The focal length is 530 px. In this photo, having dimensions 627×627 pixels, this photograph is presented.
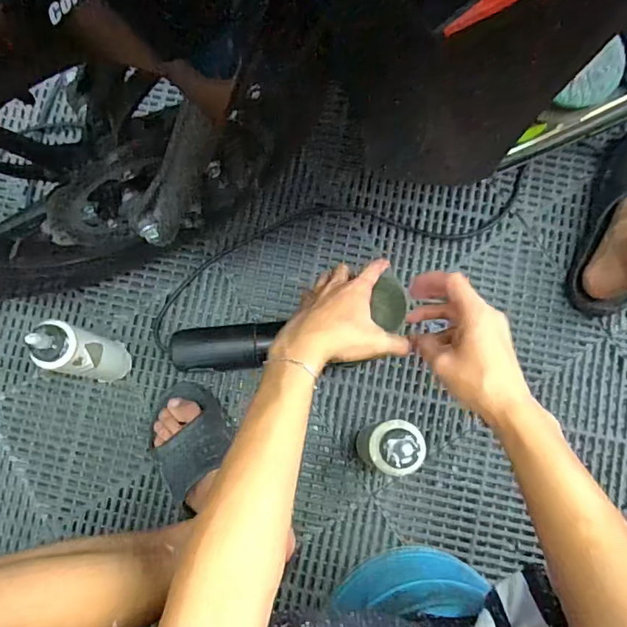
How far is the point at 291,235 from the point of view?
0.79 metres

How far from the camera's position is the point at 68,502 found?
0.70m

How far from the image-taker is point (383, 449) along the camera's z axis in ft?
1.86

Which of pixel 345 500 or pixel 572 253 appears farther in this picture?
pixel 572 253

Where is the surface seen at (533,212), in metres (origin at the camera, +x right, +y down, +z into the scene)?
(0.319, -0.147, 0.812)

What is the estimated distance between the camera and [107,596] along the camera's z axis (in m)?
0.39

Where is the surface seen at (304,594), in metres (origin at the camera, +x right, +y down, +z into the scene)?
(-0.014, 0.376, 0.689)

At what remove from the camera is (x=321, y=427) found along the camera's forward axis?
0.74 m

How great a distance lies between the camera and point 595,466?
742mm

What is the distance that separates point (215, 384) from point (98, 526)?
0.25 m

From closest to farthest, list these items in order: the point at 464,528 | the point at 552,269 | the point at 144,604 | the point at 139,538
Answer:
the point at 144,604 < the point at 139,538 < the point at 464,528 < the point at 552,269

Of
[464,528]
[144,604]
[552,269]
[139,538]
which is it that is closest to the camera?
[144,604]

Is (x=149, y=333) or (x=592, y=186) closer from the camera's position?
(x=149, y=333)

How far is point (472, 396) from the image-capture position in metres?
0.46

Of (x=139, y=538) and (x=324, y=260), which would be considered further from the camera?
(x=324, y=260)

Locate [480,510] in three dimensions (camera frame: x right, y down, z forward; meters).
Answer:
(0.224, 0.267, 0.722)

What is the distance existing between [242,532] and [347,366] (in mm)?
405

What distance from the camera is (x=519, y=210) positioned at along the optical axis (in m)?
0.81

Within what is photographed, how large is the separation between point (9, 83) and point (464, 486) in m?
0.69

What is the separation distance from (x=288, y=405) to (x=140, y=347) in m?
0.39

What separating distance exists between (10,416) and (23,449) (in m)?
0.05

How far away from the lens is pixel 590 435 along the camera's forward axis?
748 mm

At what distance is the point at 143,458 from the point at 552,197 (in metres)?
0.71
